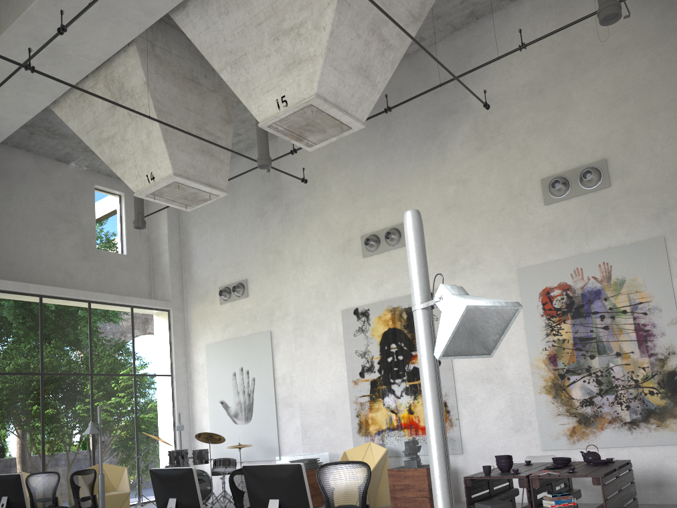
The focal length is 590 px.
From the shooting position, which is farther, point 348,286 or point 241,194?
point 241,194

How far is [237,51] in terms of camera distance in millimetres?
8972

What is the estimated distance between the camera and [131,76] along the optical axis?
10.2 meters

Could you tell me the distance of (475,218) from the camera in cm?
1070

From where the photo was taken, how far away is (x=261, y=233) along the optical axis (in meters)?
14.6

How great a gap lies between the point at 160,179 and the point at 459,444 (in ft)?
22.6

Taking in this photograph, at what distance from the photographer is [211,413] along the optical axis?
14614 mm

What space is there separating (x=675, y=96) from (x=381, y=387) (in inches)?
266

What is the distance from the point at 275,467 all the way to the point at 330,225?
833cm

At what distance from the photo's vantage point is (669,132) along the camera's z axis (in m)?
9.05

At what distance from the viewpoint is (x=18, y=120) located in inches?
461

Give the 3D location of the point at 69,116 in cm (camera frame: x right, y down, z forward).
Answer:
(-493, -248, 1122)

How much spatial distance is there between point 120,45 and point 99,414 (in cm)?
587

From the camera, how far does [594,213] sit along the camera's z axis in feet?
31.1

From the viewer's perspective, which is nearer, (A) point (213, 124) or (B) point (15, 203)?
(A) point (213, 124)

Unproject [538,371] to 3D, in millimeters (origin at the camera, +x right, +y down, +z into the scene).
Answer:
(3276, 1911, 9472)

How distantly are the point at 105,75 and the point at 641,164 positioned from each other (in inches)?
347

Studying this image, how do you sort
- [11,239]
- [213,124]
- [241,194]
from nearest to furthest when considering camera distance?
[213,124], [11,239], [241,194]

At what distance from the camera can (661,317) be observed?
28.1ft

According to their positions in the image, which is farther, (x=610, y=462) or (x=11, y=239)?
(x=11, y=239)

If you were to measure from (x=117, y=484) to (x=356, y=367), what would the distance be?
570 cm

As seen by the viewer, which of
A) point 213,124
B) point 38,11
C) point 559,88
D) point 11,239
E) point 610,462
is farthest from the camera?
point 11,239

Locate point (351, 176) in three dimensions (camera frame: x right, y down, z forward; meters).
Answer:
(0.27, -1.59, 12.60)
